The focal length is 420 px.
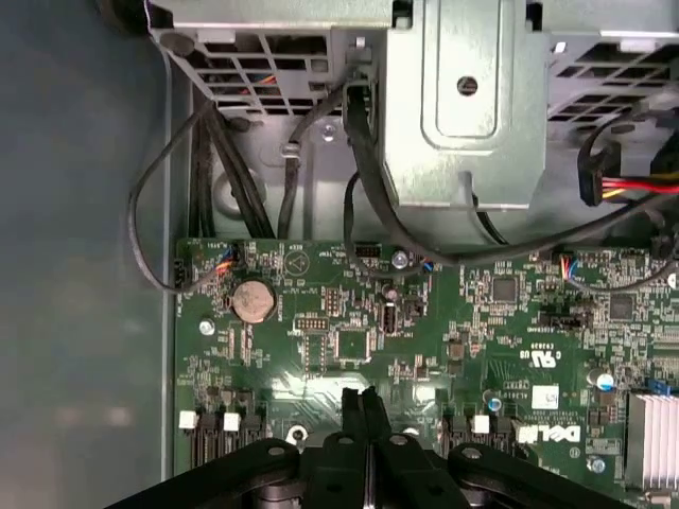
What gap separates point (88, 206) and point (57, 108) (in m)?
0.032

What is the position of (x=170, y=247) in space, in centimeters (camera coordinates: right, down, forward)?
(-8.2, -0.7, 20.6)

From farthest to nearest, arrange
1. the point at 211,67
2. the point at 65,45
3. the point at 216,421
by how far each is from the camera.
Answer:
the point at 216,421 > the point at 211,67 > the point at 65,45

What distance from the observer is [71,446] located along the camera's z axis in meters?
0.136

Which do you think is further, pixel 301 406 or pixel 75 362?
pixel 301 406

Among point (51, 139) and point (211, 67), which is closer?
point (51, 139)

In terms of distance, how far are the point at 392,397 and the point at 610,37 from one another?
17.0 cm

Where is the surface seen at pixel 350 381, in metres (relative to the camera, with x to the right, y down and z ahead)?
(0.007, 0.059, 0.211)

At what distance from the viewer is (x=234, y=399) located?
8.32 inches

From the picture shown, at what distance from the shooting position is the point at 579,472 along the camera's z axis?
21.1 cm

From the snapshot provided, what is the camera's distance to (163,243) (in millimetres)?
201

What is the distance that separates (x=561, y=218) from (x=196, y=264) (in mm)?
191

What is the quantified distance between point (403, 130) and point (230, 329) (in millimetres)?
134

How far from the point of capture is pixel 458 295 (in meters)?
0.210

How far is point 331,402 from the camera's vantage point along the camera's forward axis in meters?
0.212

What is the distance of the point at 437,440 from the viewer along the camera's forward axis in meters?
0.211

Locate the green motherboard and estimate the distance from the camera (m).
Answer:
(351, 351), 0.211 m

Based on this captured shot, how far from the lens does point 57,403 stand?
0.129 meters
